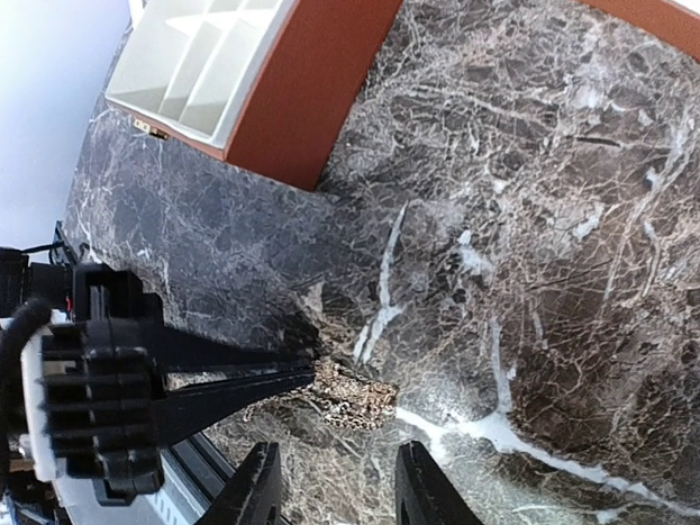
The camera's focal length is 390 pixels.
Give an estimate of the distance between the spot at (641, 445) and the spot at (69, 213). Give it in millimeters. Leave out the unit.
705
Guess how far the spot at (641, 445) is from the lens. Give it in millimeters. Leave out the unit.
97
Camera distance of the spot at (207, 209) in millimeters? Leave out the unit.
251
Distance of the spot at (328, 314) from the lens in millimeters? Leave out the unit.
181
